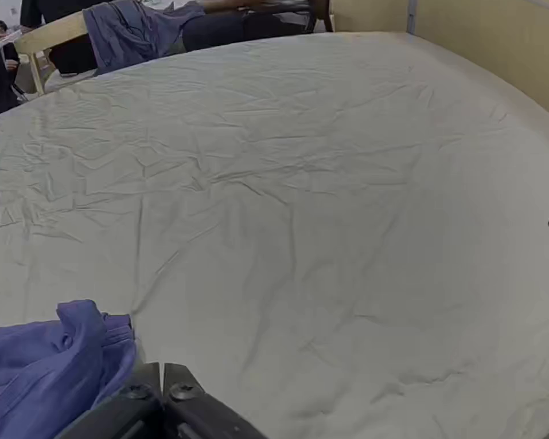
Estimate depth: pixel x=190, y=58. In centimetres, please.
90.8 centimetres, roughly.
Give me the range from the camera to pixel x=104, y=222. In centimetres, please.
The depth is 40.4 centimetres.
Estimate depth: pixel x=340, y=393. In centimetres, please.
Its depth is about 25.6 centimetres.
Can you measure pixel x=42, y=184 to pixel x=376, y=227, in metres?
Roughly 0.546 metres.
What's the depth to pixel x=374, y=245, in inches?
It's 14.6 inches away.
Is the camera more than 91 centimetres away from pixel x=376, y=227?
nope
